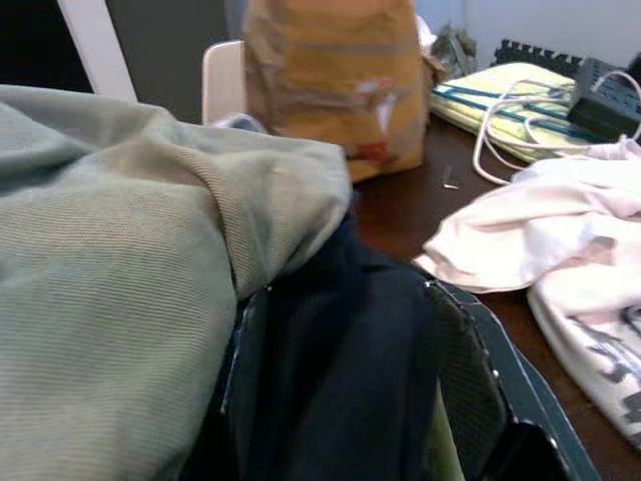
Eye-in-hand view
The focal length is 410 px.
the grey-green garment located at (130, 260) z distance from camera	6.0 centimetres
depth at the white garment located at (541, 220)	36.0 centimetres
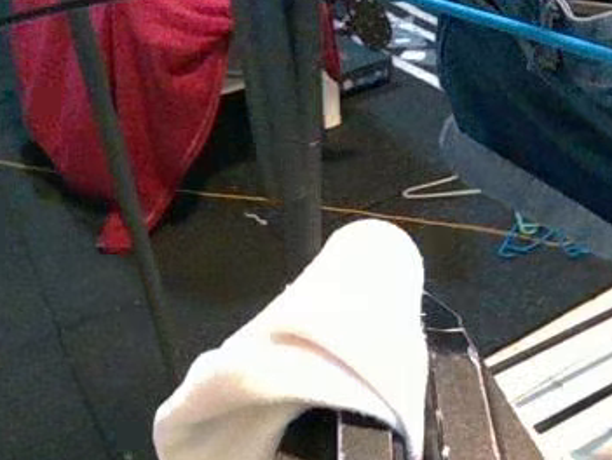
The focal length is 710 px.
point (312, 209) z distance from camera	32.3 centimetres
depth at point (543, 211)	52.8 centimetres
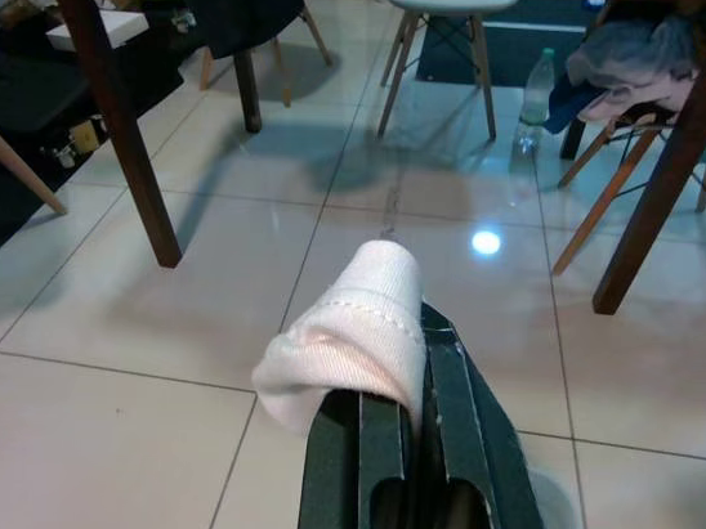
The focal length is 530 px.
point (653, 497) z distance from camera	84.1 centimetres
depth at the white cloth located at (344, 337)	7.4 centimetres
